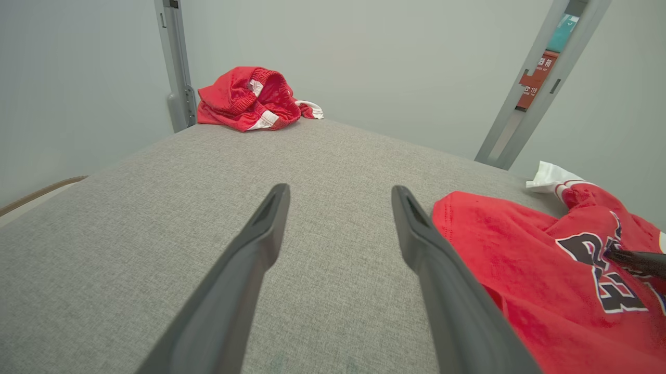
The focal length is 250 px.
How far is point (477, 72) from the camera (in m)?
0.613
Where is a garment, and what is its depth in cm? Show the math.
Position in the image: (248, 102)
Opposite edges: (260, 67), (260, 128)
Apparent size = 128 − 67 = 61 px
Real size ≈ 10.2 cm
Depth = focal length × real size ÷ apparent size = 250 × 10.2 ÷ 61 = 41.8 cm
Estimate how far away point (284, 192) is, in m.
0.097
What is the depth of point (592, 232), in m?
0.237
